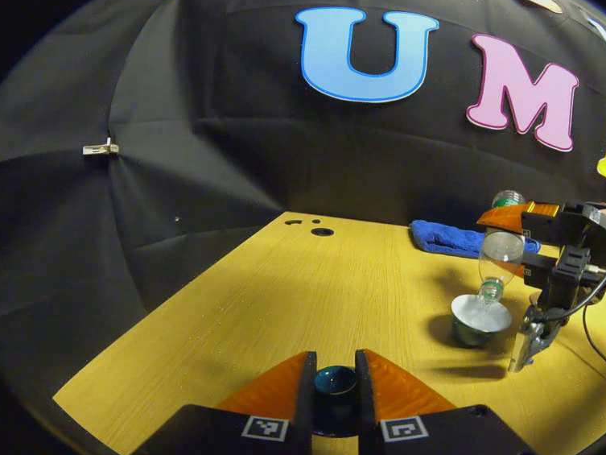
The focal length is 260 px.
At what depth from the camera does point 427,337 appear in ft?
0.839

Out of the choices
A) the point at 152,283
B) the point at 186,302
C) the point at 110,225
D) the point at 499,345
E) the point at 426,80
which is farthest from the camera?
the point at 152,283

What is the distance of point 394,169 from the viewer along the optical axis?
587 mm

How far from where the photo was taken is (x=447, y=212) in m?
0.601

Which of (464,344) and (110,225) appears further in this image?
(110,225)

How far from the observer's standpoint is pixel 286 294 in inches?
14.09

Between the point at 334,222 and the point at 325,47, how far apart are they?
51.8cm

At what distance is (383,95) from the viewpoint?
49.1cm

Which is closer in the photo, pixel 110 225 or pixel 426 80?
pixel 426 80

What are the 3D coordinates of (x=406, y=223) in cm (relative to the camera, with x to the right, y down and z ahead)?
(28.0, -1.4, 65.5)

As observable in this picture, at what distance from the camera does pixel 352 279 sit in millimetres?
408

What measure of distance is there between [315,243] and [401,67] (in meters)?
0.511

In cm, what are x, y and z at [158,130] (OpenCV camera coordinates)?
(-40.1, -29.8, 57.4)

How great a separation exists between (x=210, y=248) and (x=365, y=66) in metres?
0.695

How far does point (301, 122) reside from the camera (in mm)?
581

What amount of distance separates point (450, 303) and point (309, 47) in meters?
0.673

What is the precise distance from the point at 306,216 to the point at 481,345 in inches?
23.39

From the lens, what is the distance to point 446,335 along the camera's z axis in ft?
0.839

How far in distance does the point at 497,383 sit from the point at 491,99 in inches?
25.66

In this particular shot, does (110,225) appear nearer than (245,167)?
Yes

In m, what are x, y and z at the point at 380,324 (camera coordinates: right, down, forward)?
(0.095, 0.139, 0.290)

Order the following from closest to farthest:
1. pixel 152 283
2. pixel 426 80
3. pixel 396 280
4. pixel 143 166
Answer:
pixel 396 280 → pixel 426 80 → pixel 143 166 → pixel 152 283

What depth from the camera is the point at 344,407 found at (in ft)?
0.277
